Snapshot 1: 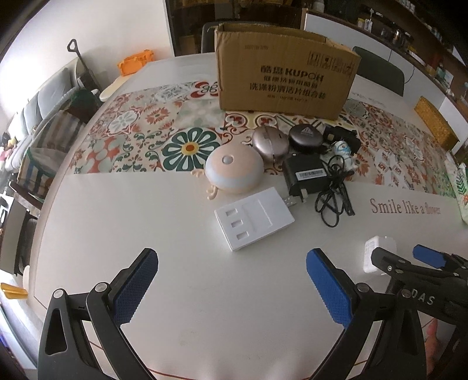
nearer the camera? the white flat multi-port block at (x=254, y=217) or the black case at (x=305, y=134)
The white flat multi-port block, it seems.
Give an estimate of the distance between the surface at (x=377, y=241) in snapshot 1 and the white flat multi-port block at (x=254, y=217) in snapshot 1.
The distance is about 15.3 cm.
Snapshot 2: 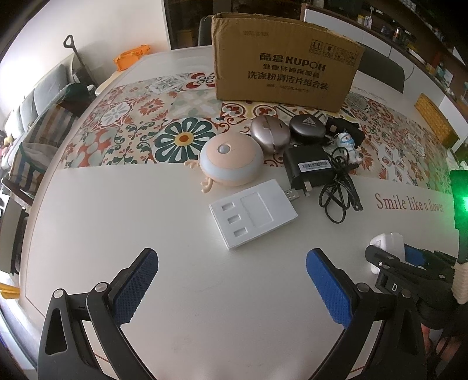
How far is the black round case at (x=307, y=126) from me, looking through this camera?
It's roughly 21.2 cm from the lens.
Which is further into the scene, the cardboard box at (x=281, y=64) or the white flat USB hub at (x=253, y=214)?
The cardboard box is further away.
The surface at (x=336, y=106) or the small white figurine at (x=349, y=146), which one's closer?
The small white figurine at (x=349, y=146) is closest.
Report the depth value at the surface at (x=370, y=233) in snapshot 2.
I'd say 17.0 cm.
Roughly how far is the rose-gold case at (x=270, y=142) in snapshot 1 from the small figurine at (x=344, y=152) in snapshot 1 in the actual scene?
Looks like 11.9 cm.
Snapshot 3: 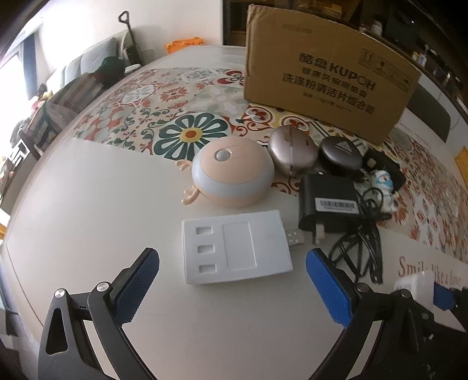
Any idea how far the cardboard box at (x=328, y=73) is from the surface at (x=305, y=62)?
It comes to 3.1 cm.
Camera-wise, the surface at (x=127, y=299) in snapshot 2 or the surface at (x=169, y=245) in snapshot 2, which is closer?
The closer one is the surface at (x=127, y=299) in snapshot 2.
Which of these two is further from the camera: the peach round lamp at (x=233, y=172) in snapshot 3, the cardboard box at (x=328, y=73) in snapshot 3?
The cardboard box is deeper.
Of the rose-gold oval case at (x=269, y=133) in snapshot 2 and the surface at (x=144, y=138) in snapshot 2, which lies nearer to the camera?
It looks like the rose-gold oval case at (x=269, y=133) in snapshot 2 is nearer.
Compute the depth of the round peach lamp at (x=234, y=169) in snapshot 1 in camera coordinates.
About 19.8 cm from the camera.
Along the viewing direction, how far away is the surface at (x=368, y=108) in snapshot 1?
Looks like 33.8 cm.
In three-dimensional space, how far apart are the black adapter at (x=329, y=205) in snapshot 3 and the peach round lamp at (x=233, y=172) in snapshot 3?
7.8 cm
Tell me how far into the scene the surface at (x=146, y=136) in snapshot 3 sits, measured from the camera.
Somewhere near 20.5 cm.
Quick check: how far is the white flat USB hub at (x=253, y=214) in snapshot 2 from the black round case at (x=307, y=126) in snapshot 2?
Somewhere around 14.5 cm.
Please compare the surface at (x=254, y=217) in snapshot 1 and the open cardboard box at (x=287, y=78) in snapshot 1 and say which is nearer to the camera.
Should be the surface at (x=254, y=217) in snapshot 1.
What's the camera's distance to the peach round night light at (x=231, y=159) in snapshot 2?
Roughly 17.8 cm from the viewpoint.
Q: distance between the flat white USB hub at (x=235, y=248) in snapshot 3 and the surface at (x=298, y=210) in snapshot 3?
roughly 6.3 cm
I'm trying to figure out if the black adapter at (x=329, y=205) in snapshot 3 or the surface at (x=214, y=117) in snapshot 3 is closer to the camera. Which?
Going with the black adapter at (x=329, y=205) in snapshot 3.
